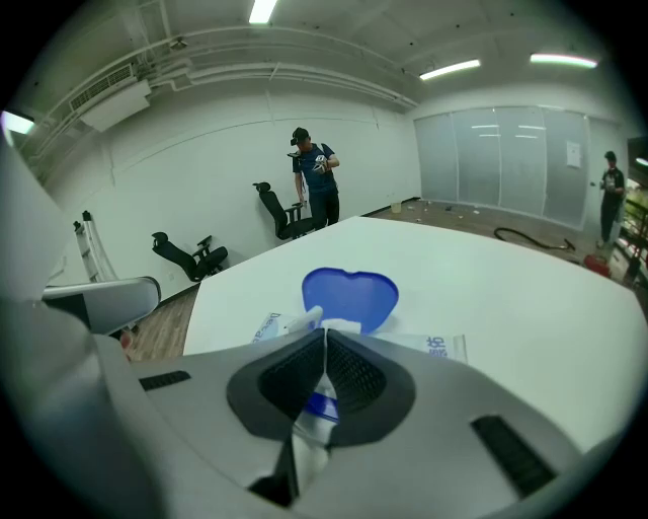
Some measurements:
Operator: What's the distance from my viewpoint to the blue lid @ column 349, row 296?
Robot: 0.5 ft
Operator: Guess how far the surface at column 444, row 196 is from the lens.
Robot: 10.2 ft
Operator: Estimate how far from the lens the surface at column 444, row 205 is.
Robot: 9.6 ft
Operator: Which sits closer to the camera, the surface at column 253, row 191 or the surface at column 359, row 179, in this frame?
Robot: The surface at column 253, row 191
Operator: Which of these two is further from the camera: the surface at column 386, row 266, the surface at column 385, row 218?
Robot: The surface at column 385, row 218
